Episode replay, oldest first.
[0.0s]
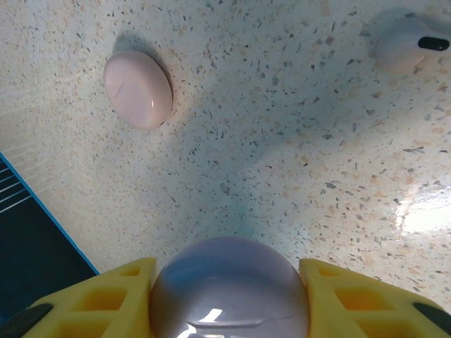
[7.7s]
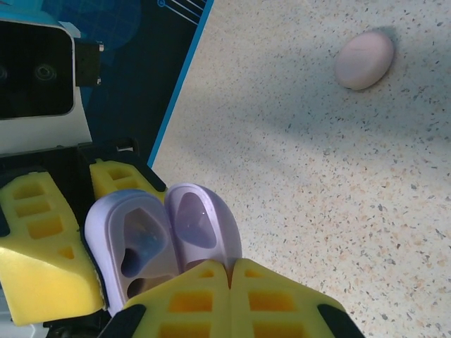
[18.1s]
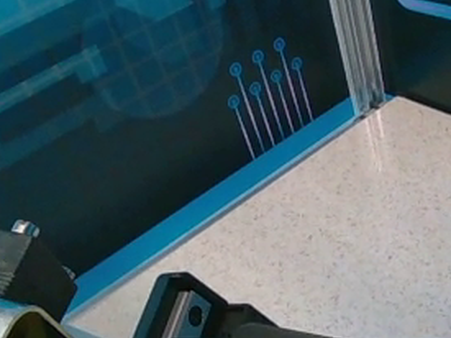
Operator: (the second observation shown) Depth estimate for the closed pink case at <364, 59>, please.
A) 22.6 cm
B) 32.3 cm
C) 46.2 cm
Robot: A
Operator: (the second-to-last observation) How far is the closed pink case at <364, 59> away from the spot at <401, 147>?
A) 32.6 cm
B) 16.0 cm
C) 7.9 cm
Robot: C
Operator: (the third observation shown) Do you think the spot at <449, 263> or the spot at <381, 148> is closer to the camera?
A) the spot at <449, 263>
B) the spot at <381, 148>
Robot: A
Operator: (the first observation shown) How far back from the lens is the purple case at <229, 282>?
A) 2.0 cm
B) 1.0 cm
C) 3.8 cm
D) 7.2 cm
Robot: D
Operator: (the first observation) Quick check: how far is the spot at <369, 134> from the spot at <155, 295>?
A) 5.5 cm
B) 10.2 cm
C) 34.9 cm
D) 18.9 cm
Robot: B
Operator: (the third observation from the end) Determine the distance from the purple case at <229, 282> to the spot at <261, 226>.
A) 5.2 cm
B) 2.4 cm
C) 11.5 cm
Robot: C
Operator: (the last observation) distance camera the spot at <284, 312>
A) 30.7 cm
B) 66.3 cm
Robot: B
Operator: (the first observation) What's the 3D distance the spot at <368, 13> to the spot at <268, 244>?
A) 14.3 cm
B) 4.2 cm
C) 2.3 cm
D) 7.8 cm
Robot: A
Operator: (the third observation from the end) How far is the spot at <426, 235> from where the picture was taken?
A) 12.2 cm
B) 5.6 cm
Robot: A
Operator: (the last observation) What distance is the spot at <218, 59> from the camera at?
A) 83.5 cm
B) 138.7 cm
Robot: A
